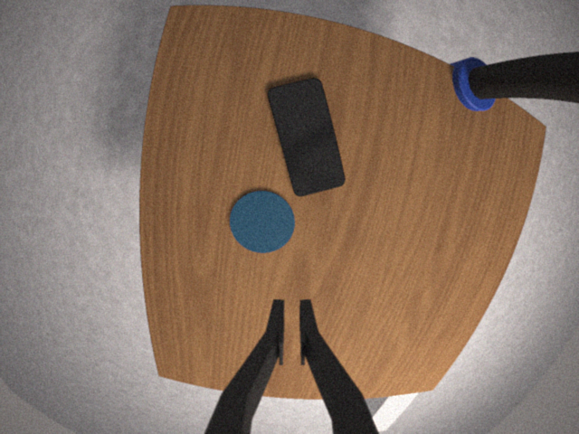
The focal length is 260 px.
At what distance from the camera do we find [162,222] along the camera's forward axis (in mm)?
365

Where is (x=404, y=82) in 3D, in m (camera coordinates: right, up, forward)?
(0.167, 0.194, 0.315)

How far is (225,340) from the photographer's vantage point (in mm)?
439

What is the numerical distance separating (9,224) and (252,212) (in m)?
2.04

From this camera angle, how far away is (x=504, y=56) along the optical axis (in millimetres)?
880

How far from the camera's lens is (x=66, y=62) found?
0.81 metres

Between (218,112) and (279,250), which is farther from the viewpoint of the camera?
(279,250)

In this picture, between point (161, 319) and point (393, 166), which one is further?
point (161, 319)

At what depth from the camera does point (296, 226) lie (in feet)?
1.23

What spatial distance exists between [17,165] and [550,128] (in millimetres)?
3395

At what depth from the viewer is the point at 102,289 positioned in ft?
3.96

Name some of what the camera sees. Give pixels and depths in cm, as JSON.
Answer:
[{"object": "coaster", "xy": [262, 221], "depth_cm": 36.7}, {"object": "phone", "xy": [307, 136], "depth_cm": 32.9}]

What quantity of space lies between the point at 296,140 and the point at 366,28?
3.105 feet

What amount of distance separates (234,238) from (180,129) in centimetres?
17.6

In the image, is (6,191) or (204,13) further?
(6,191)

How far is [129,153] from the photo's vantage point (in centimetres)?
99.4

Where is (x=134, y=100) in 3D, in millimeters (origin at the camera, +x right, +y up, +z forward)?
(-685, 513, 924)

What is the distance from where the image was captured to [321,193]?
36.1cm
